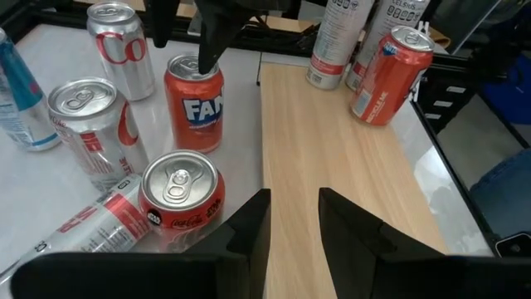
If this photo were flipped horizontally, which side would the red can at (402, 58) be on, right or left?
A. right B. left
B
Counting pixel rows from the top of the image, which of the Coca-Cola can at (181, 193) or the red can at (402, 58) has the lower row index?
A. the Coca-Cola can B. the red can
B
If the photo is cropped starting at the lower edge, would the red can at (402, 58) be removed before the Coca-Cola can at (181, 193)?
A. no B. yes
A
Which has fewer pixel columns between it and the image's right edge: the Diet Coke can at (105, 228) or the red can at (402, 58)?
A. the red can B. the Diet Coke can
A
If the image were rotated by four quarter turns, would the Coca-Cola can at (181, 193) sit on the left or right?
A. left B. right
A
